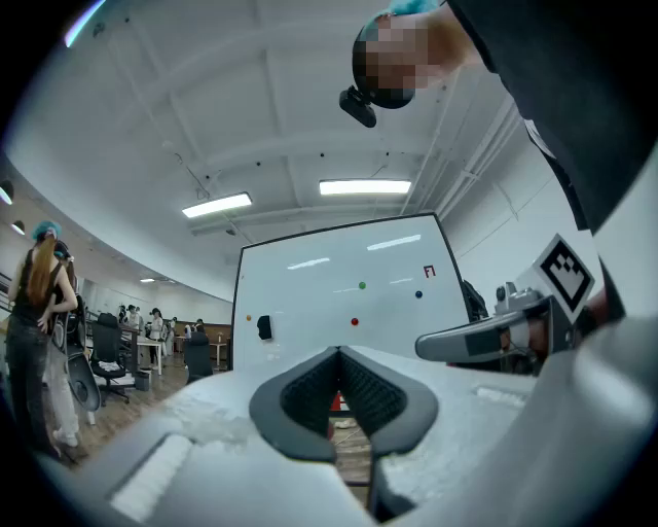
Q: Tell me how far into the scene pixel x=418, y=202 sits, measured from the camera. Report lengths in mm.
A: 2752 mm
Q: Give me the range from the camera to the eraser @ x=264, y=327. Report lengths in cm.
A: 67.3 cm
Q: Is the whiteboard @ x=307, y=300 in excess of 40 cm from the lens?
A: yes
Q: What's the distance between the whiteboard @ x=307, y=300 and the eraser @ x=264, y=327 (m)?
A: 0.248 m
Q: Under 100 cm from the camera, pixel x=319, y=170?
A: no
